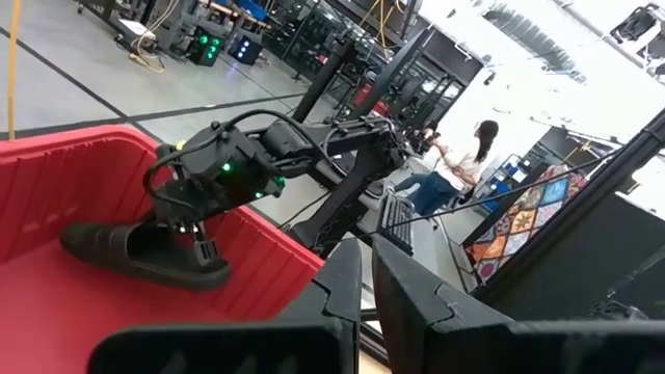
the point at [139, 314] depth (from camera)	0.50 m
the point at [24, 98] depth (from camera)	2.14 m
the point at [174, 89] depth (from camera)	3.58 m
